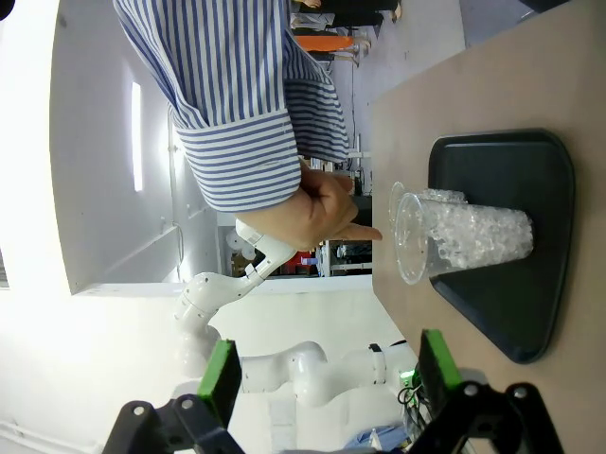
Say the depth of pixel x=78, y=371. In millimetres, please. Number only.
1342

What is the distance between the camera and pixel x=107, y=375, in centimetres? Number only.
135.0

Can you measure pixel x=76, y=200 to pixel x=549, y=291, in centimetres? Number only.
222.5

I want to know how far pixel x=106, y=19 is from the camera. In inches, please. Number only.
76.8

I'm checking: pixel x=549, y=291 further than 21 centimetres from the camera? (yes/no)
yes

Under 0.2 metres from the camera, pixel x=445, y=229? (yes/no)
no

